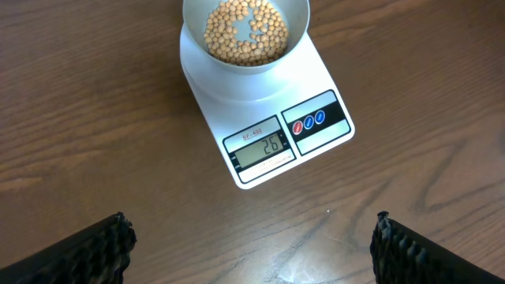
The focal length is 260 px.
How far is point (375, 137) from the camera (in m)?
0.315
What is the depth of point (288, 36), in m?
0.279
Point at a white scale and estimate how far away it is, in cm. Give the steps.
Pixel: (278, 126)
Endpoints: (202, 113), (319, 57)
Size in pixels = √((319 − 202)² + (113 − 57)²) = 130 px
Real size ≈ 15.1 cm
Distance from the camera = focal length × real size / size in pixels = 260 × 15.1 / 130 = 30.2 cm
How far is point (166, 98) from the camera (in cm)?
31.0
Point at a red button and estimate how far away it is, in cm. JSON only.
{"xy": [298, 125], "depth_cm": 29.3}
